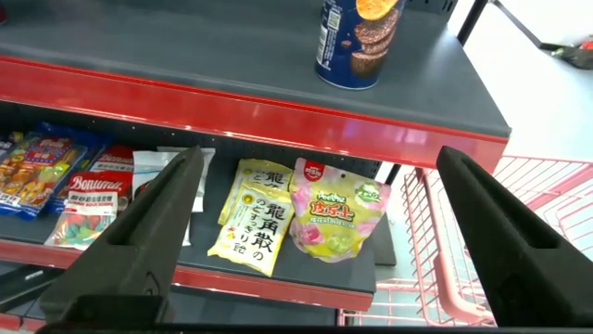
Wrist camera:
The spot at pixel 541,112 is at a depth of 208 centimeters.
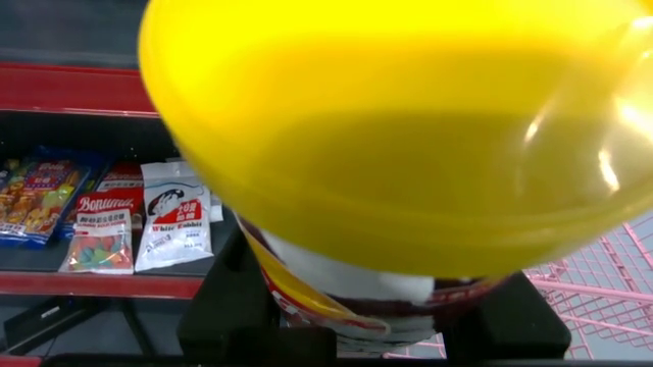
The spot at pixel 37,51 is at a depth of 29 centimeters.
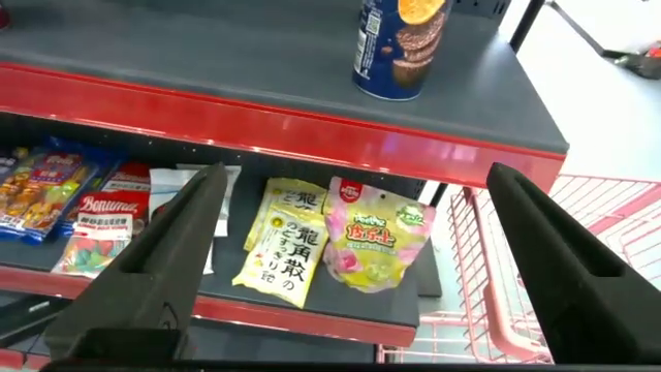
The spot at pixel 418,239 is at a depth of 52 centimeters.
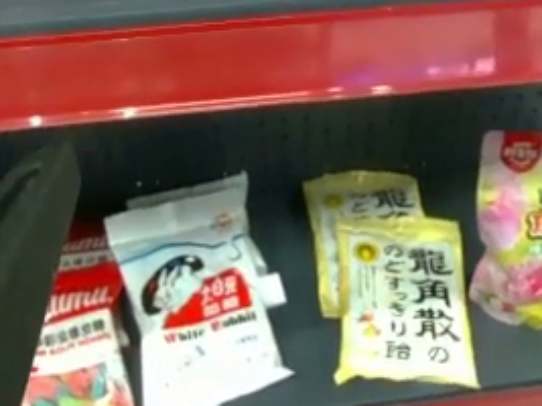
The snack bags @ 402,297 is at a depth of 65 centimeters.
